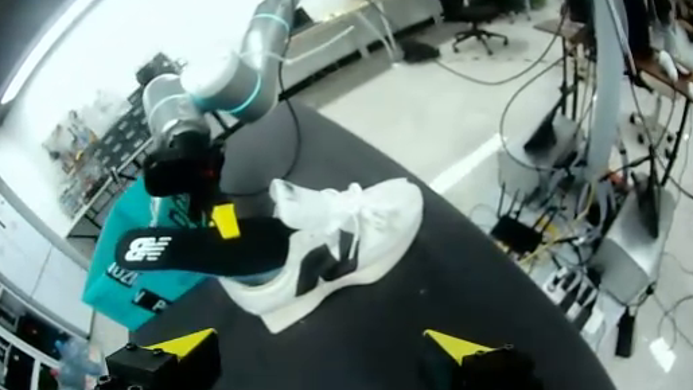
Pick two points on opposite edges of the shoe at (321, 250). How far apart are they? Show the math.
Physical span ≈ 23.2 cm
Endpoints: (276, 333), (357, 185)
Span in the image = sqrt((357 - 276)^2 + (333 - 185)^2) = 169 px
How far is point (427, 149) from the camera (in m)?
1.632
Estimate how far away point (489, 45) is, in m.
2.167
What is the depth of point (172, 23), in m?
2.073
